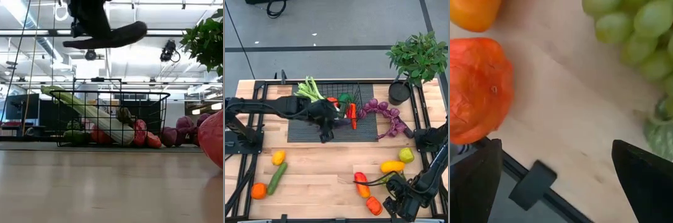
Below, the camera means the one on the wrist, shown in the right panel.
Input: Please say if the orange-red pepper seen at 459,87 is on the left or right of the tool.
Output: left
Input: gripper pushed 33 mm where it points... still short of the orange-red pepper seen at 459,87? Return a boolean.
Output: False
